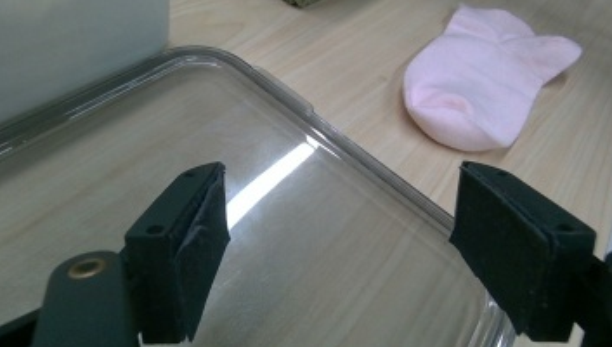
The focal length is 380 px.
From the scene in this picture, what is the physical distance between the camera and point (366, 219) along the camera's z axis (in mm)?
171

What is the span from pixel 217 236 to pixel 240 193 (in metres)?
0.074

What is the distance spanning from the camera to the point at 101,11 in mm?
151

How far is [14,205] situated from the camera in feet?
0.456

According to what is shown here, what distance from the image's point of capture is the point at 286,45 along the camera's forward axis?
229 mm

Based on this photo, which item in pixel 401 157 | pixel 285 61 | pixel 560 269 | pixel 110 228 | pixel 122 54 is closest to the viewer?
pixel 560 269

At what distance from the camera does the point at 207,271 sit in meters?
0.084

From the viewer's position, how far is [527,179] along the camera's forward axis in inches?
8.33

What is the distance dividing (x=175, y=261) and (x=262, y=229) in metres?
0.088

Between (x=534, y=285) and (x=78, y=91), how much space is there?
18.5cm

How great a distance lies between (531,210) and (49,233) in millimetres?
152

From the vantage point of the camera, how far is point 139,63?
18.7 centimetres

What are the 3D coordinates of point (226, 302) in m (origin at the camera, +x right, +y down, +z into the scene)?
(-0.029, 0.047, 0.137)

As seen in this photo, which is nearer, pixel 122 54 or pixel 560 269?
pixel 560 269

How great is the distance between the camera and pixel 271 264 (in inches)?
5.88

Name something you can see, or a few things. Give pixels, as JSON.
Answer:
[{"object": "clear tray", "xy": [319, 132]}]

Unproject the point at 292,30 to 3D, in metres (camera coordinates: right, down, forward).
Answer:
(-0.009, -0.092, 0.239)

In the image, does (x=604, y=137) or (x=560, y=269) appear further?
(x=604, y=137)
